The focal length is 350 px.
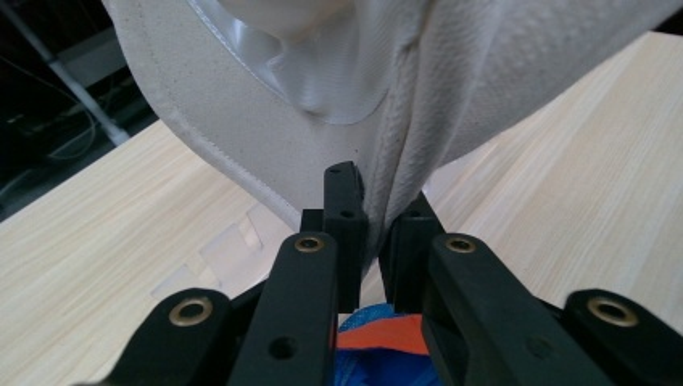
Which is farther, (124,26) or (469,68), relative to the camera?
(124,26)

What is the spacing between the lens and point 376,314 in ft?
0.720

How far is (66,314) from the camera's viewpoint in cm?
28.4

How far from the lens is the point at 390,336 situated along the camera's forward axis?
0.198 m

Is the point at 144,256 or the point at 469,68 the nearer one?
the point at 469,68

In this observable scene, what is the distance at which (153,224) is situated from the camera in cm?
33.2

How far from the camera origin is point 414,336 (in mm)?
197

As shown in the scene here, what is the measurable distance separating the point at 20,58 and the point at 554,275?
1562 mm

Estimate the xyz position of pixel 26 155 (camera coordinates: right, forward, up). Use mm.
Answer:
(-1154, 1270, 140)

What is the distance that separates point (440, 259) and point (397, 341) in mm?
140

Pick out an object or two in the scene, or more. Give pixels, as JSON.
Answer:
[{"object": "cloth", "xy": [321, 97]}]

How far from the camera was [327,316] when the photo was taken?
0.189ft

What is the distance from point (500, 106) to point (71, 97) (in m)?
1.641

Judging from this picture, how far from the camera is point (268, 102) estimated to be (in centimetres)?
17.3

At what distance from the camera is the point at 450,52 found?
67mm

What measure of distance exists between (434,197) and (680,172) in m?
0.195

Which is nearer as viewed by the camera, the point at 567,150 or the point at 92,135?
the point at 567,150

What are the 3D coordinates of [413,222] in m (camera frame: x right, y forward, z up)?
(0.017, 0.085, -0.007)
